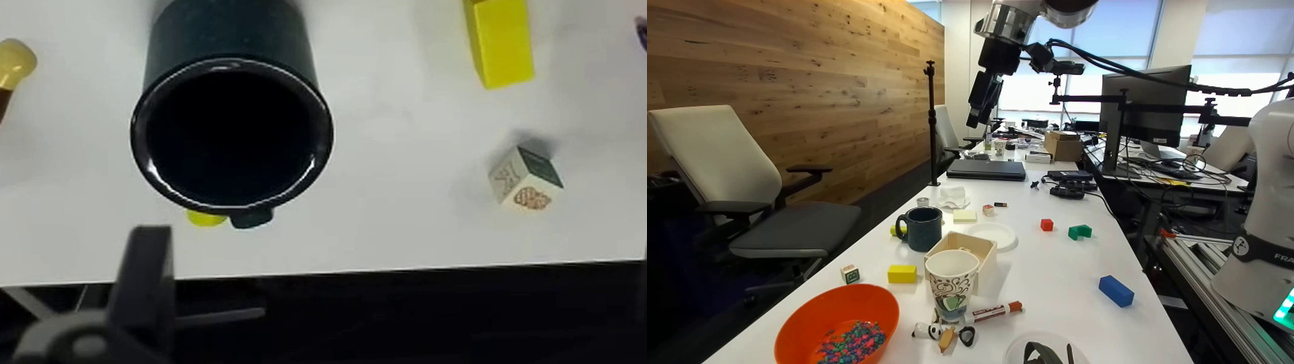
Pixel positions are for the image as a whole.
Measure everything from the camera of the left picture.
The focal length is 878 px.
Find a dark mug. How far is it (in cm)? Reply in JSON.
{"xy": [230, 108], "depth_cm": 50.1}
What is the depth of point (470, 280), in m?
1.560
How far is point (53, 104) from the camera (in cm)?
54.5
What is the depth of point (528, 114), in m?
0.562
